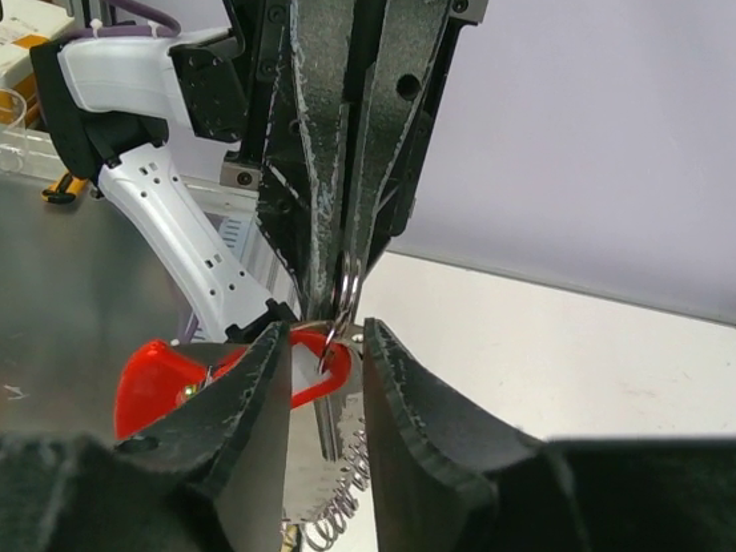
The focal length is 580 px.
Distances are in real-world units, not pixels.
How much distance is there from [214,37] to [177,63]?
0.102 ft

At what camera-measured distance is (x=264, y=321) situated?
549mm

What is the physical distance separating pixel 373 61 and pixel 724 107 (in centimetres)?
62.7

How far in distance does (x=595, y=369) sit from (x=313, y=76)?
2.270 feet

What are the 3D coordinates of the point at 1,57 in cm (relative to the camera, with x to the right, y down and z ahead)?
(-69.7, -41.5, 103.2)

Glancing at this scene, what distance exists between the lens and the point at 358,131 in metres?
0.186

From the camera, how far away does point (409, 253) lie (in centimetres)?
85.5

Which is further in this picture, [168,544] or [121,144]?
[121,144]

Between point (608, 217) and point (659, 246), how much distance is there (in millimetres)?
100

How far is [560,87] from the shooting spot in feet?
2.160

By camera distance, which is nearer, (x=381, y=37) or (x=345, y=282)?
(x=345, y=282)

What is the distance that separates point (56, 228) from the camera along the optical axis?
2.277 feet

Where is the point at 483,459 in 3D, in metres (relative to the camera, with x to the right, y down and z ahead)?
(0.013, 0.021, 0.068)

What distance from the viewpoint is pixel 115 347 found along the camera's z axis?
2.032 ft

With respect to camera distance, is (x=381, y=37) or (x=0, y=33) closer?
(x=381, y=37)

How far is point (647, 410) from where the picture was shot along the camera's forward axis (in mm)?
753

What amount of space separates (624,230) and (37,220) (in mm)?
780

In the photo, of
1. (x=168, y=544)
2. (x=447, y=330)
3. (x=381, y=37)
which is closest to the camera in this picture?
(x=168, y=544)

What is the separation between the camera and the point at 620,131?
69.5 cm

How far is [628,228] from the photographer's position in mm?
811

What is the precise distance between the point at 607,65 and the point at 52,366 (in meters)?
0.680

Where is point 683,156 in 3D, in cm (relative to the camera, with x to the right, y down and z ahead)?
(38.2, -14.6, 71.8)

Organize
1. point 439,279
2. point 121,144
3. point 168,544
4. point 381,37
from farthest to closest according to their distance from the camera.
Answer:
point 439,279 > point 121,144 > point 381,37 > point 168,544
